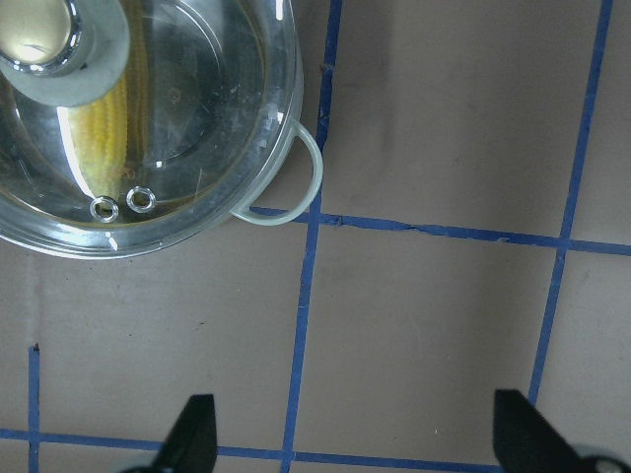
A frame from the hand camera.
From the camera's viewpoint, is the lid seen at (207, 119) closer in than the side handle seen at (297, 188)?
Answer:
yes
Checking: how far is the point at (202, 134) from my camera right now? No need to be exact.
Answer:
36 centimeters
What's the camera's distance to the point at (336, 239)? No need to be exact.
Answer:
42 centimeters
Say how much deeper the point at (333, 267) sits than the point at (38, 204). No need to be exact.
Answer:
13 centimeters
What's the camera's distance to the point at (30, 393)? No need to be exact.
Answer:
44 centimeters
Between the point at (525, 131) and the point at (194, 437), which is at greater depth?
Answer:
the point at (525, 131)
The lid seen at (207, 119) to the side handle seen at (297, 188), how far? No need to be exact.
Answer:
10 centimeters
